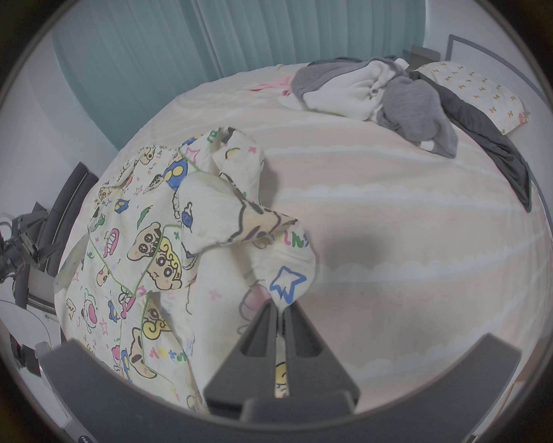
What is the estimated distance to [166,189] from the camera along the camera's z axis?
19.4cm

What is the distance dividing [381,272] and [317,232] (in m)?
0.064

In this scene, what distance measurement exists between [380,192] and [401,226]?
0.134ft

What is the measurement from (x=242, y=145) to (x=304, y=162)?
0.080 metres

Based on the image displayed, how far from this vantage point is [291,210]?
143 millimetres

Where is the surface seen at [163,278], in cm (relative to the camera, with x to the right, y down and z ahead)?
(-11.0, 5.5, 11.9)

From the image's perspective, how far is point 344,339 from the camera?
0.086m

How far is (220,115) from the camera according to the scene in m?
0.293

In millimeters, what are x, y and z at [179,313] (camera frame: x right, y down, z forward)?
(-89, 84, 109)

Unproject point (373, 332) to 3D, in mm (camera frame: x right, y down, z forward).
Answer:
(72, 83, 83)

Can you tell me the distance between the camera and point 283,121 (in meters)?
0.224

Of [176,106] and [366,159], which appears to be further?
[176,106]

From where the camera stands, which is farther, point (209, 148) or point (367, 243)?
point (209, 148)

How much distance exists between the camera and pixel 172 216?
0.161 metres

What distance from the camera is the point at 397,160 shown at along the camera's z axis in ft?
0.491

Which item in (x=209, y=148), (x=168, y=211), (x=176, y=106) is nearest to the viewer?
(x=209, y=148)

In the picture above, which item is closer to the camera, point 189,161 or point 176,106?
point 189,161

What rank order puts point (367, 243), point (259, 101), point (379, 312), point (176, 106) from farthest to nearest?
point (176, 106) → point (259, 101) → point (367, 243) → point (379, 312)

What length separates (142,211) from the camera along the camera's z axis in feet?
0.600

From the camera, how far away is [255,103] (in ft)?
0.954

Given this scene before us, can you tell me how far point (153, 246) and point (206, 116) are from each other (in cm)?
34.6

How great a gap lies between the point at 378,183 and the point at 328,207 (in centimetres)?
6.5

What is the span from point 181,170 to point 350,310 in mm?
213
